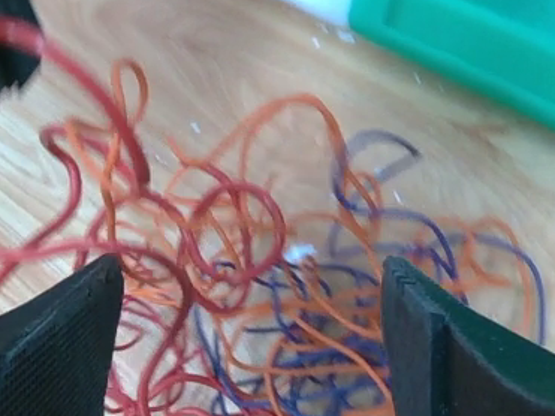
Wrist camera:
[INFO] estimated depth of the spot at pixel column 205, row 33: 30 cm
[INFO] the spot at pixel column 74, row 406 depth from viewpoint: 11 cm
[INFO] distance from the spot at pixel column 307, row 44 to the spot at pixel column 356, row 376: 15 cm
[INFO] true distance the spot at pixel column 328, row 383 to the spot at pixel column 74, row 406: 15 cm
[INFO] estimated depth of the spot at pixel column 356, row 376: 25 cm
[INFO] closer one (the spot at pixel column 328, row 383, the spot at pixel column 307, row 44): The spot at pixel column 328, row 383
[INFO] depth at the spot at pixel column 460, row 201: 26 cm
